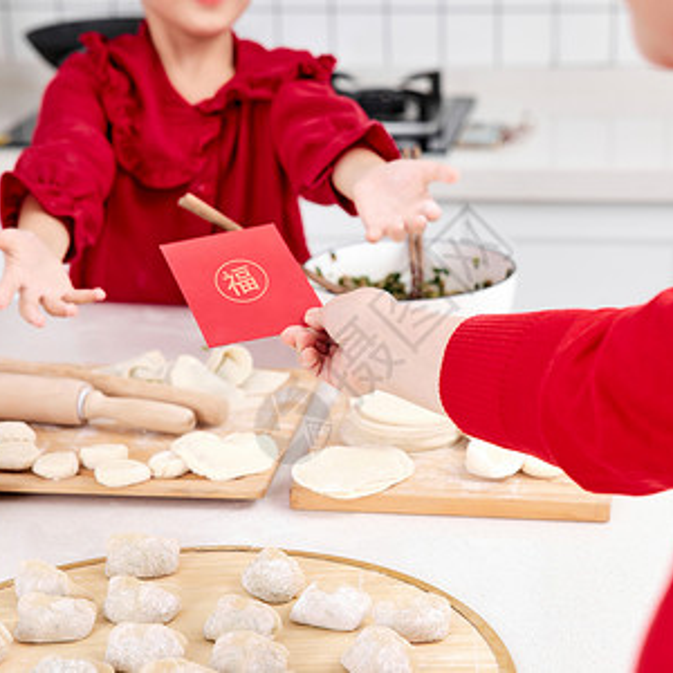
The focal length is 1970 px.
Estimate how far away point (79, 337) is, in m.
1.946
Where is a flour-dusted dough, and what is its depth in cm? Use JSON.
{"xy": [353, 469], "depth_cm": 158.9}
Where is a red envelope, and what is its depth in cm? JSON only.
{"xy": [241, 283], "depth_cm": 155.4}
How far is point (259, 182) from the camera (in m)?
2.118
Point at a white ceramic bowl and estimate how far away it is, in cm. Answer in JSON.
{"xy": [438, 254], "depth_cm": 187.2}
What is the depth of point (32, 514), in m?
1.568
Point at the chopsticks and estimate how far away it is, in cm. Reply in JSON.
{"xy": [234, 225], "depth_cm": 169.6}
